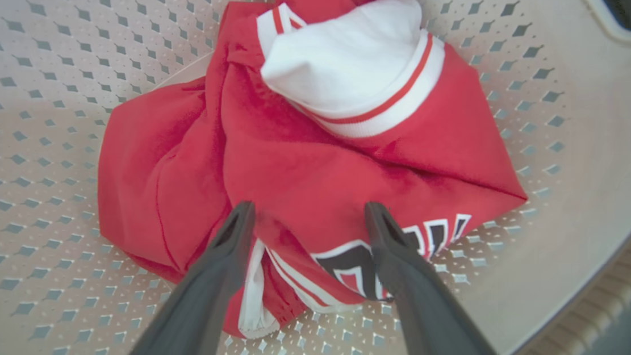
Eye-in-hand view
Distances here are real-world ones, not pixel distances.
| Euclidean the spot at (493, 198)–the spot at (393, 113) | 6.5 centimeters. |
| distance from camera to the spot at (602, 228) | 10.2 centimeters. |
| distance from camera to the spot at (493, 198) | 13.1 centimeters. |
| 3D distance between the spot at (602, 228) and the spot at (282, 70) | 14.0 centimeters. |
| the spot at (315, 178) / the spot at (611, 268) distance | 11.3 centimeters. |
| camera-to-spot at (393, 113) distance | 12.4 centimeters. |
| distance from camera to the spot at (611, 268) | 9.1 centimeters. |
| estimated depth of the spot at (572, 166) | 12.7 centimeters. |
